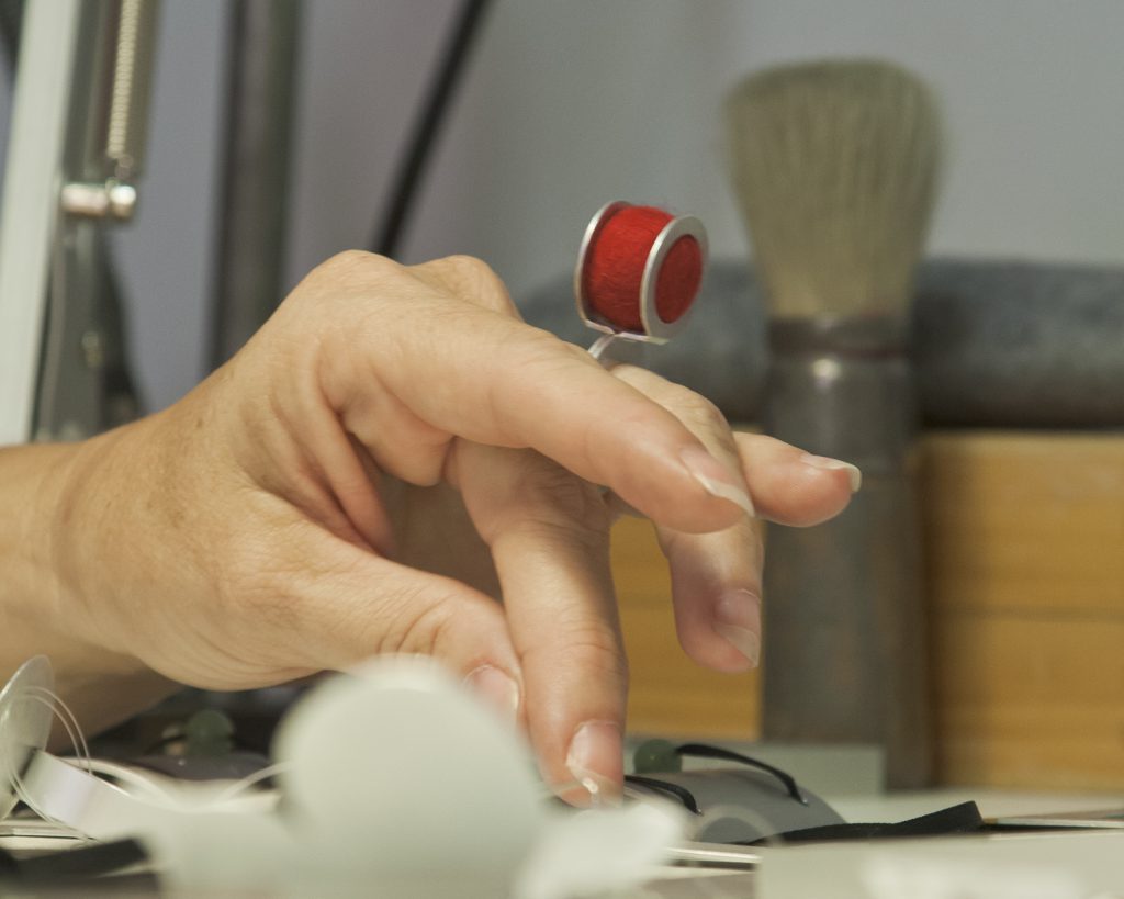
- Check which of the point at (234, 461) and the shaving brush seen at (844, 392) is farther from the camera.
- the shaving brush seen at (844, 392)
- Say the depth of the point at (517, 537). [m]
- 0.328 metres
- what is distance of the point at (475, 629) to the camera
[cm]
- 31.4 centimetres
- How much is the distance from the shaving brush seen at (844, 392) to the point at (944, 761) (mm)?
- 106 millimetres
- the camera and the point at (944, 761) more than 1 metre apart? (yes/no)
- no
